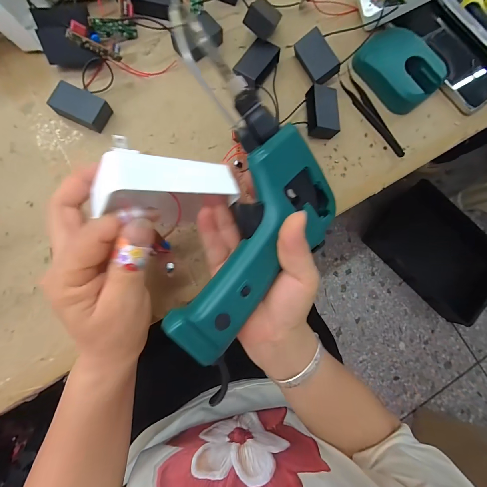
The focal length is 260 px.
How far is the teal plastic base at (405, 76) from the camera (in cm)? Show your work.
Edges: (373, 35), (427, 98)
Actual size across the line of sight ≈ 9.2 cm
Size in pixels = sqrt((427 - 373)^2 + (98 - 35)^2) = 83 px
Depth = focal length * actual size / size in pixels = 260 * 9.2 / 83 = 28.8 cm
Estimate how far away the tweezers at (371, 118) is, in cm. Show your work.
Edges: (347, 70), (403, 156)
Actual size across the line of sight ≈ 11.4 cm
Size in pixels = sqrt((403 - 347)^2 + (156 - 70)^2) = 103 px
Depth = focal length * actual size / size in pixels = 260 * 11.4 / 103 = 28.8 cm
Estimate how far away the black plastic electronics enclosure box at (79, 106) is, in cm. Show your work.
Edges: (51, 93), (109, 119)
Actual size across the line of sight ≈ 6.3 cm
Size in pixels = sqrt((109 - 51)^2 + (119 - 93)^2) = 64 px
Depth = focal length * actual size / size in pixels = 260 * 6.3 / 64 = 25.6 cm
